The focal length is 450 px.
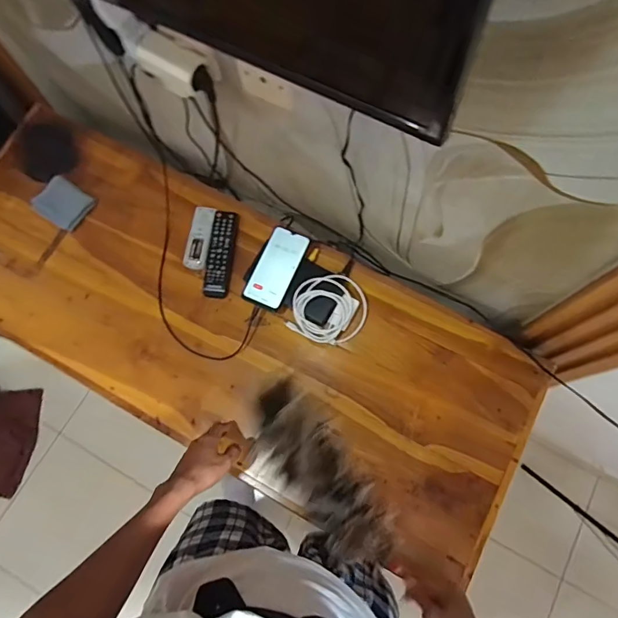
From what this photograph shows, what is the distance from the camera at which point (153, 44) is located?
2.018ft

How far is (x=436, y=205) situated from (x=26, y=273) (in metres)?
0.78

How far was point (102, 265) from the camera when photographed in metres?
0.93

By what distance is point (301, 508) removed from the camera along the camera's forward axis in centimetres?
74.1

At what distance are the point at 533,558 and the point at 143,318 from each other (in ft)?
4.53

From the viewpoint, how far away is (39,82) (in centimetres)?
105.1

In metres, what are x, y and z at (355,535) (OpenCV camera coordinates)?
(0.069, 0.334, 0.662)

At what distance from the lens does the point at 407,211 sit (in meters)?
0.71

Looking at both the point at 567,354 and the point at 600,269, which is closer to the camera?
the point at 600,269

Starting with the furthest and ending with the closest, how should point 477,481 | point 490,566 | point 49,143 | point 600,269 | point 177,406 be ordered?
point 490,566
point 49,143
point 177,406
point 477,481
point 600,269

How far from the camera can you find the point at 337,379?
80.3cm

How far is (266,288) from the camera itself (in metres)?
0.81

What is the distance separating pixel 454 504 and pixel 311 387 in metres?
0.30

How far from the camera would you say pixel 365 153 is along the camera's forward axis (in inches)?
25.77

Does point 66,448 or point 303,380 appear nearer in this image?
point 303,380

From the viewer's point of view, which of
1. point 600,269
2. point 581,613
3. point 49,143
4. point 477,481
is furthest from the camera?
point 581,613

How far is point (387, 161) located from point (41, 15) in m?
0.68

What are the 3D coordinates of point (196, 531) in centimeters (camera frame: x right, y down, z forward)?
(-17.9, 35.6, 72.2)

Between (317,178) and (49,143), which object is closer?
(317,178)

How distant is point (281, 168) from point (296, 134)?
2.71 inches

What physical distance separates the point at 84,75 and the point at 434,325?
34.02 inches

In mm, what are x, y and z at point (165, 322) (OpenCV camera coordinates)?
(-265, 24, 842)

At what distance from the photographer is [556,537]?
53.82 inches
